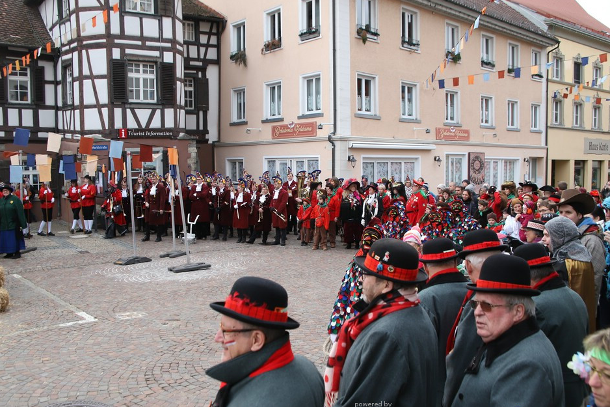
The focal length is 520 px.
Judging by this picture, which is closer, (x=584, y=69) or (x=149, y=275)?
(x=149, y=275)

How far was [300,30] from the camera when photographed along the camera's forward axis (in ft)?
65.7

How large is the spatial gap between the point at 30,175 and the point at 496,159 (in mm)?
21734

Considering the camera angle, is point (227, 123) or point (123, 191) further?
point (227, 123)

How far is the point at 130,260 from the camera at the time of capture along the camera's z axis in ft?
40.2

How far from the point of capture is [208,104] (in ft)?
79.2

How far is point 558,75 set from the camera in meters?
30.3

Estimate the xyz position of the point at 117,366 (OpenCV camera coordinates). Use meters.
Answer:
(-2.13, 1.85, 5.92)

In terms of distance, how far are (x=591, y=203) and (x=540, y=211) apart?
2498 millimetres

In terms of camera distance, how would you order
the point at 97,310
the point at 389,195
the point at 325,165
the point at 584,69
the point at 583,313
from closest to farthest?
the point at 583,313, the point at 97,310, the point at 389,195, the point at 325,165, the point at 584,69

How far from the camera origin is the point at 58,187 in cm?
2234

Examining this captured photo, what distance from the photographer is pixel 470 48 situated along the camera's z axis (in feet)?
80.2

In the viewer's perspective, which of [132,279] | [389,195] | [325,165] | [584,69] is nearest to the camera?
[132,279]

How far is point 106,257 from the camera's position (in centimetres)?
1325

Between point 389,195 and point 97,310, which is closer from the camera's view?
point 97,310

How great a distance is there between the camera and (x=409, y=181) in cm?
1793

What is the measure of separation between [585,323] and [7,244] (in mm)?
13516

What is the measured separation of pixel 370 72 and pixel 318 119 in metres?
2.77

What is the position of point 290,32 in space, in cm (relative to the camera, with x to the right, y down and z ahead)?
(-58, -676, 2054)

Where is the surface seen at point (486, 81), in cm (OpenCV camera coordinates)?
(879, -590, 2508)

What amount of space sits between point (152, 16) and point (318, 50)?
6.51 m

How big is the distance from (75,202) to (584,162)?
98.5 ft

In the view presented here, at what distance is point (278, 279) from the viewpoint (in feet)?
33.6
